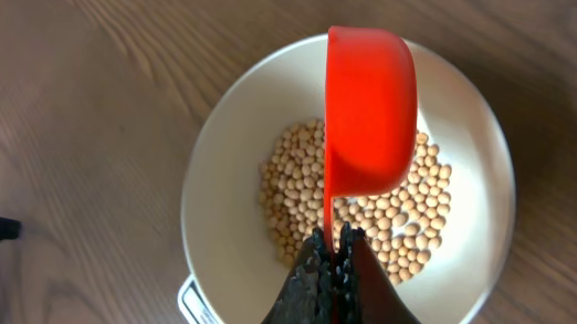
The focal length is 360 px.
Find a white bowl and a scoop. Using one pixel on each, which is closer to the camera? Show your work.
White bowl: pixel (273, 98), depth ≈ 22.5 cm
Scoop: pixel (370, 79), depth ≈ 10.1 cm
Compare the depths: 10.1 < 22.5
Closer: scoop
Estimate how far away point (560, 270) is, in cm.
21.5
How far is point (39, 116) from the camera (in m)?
0.432
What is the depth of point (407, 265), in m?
0.205
